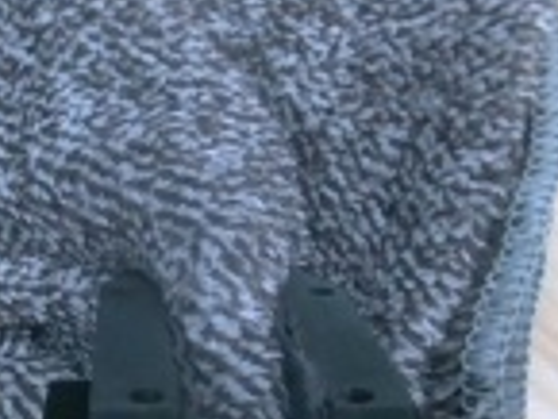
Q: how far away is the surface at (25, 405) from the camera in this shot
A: That's 9.4 cm.
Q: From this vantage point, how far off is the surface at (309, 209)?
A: About 12.0 cm.
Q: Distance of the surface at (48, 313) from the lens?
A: Approximately 10.0 cm.
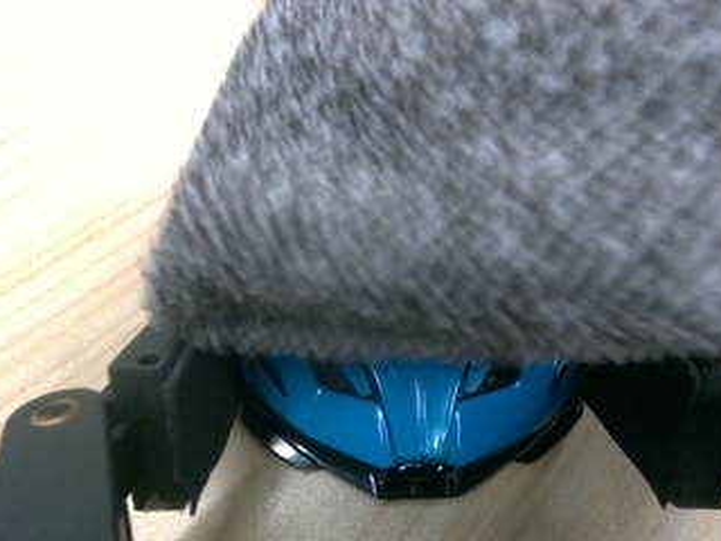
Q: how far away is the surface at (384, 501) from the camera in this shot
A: That's 9.2 cm.
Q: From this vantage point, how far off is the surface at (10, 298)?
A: About 11.4 cm.
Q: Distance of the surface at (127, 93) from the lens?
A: Approximately 14.9 cm.
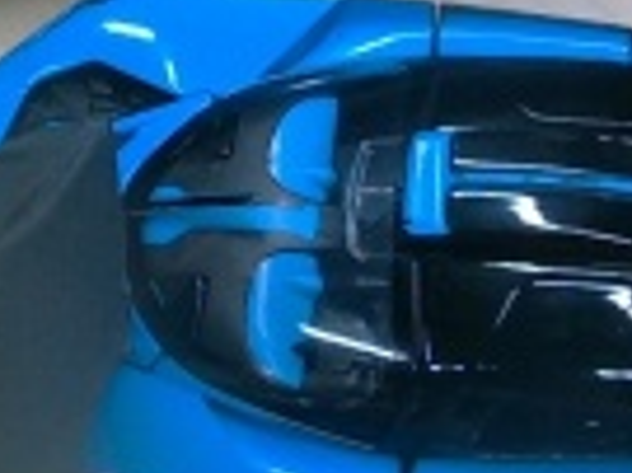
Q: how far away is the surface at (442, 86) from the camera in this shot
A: That's 11.4 cm.
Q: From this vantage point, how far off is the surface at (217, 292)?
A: About 10.6 cm.
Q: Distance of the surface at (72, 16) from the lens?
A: Approximately 12.4 cm.
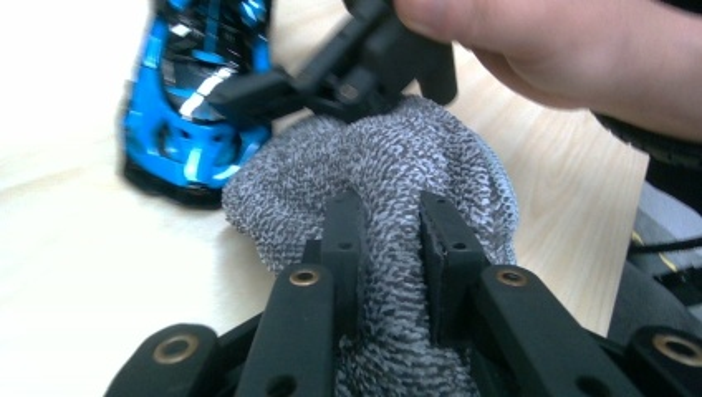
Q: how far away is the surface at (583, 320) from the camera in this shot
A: That's 21.8 cm.
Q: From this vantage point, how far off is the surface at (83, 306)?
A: About 13.6 cm.
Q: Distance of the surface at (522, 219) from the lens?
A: Approximately 24.4 cm.
